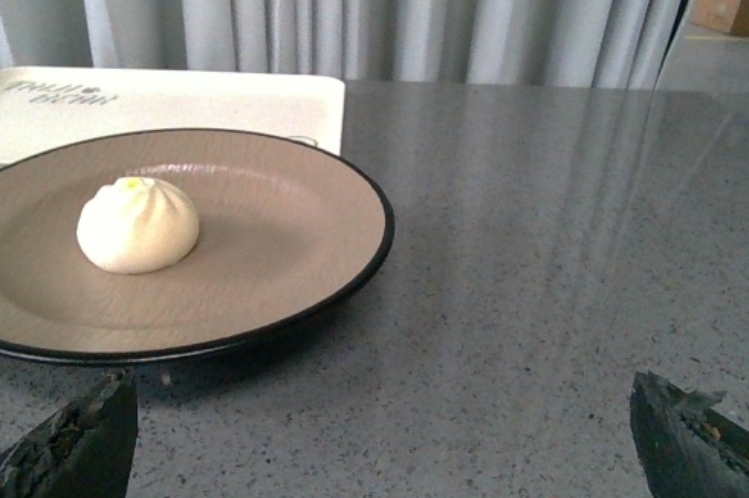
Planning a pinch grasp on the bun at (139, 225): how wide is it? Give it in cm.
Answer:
6.0 cm
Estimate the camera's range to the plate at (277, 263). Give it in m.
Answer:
0.312 m
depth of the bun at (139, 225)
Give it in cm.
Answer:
29.0 cm
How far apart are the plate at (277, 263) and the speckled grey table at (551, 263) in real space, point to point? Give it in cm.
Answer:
17.2 cm
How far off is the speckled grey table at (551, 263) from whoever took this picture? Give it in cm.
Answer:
36.9 cm
